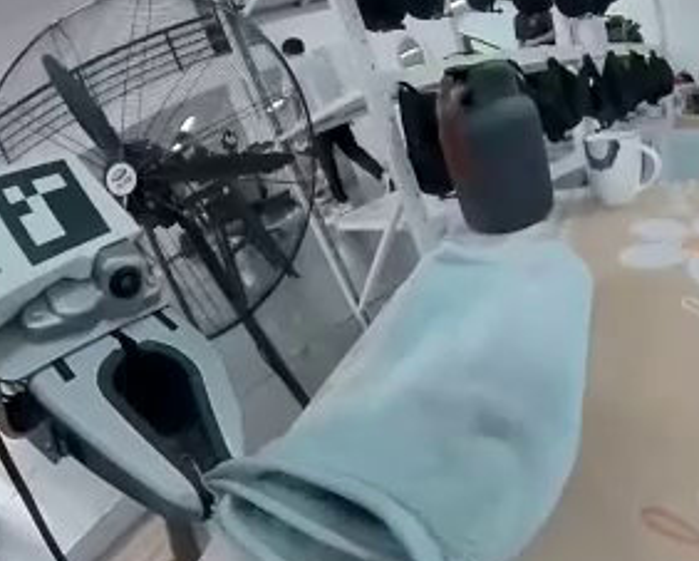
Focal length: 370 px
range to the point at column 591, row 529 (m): 0.124
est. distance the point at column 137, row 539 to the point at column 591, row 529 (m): 1.505
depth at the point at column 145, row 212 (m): 0.854
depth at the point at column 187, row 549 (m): 1.034
